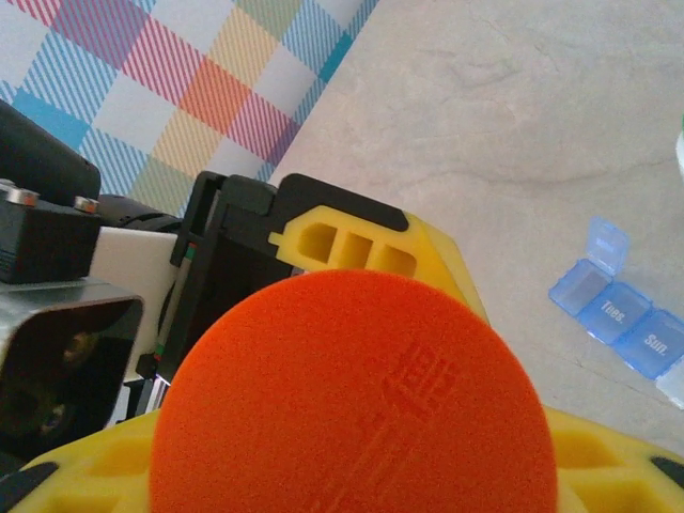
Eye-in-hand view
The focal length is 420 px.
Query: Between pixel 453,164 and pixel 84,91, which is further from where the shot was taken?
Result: Comparing pixel 84,91 with pixel 453,164, the object at greater depth is pixel 84,91.
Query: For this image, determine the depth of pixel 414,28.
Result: The distance between the lens and pixel 414,28 is 56.7 centimetres.
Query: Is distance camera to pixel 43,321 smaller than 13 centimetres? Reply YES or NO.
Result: YES
